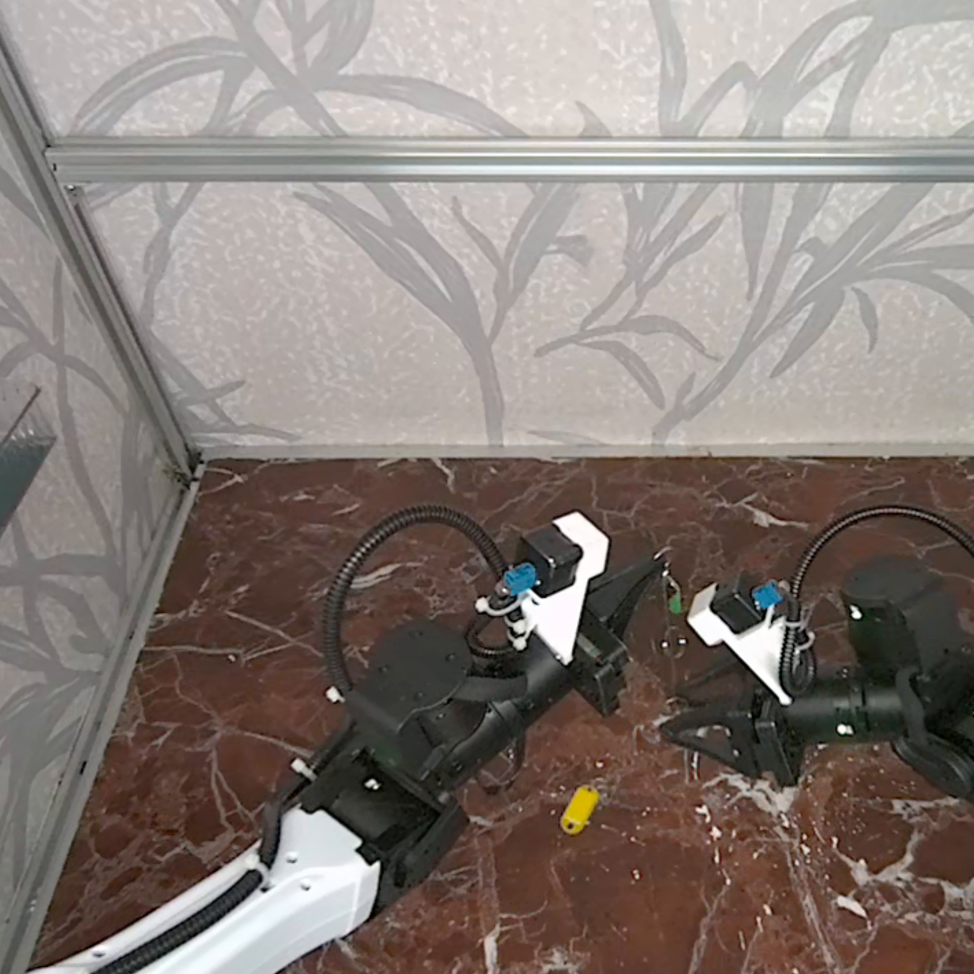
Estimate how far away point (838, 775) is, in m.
0.97
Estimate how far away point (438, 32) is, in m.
0.89
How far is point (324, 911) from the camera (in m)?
0.54
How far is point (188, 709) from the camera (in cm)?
101.9
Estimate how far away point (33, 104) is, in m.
0.91
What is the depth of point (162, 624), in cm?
108.1
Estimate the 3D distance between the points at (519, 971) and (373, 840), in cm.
34.7
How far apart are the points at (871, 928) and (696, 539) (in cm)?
45.6
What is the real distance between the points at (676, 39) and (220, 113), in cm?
43.0
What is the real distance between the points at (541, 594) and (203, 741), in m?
0.56
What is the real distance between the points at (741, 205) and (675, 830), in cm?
62.5
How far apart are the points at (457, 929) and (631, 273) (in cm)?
68.1
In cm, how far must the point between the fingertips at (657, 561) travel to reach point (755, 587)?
7.0
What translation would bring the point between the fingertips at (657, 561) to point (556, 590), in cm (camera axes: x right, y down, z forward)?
-6.4, 1.5, -10.9
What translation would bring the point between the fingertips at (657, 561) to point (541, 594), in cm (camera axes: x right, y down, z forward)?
-7.2, 1.7, -11.0
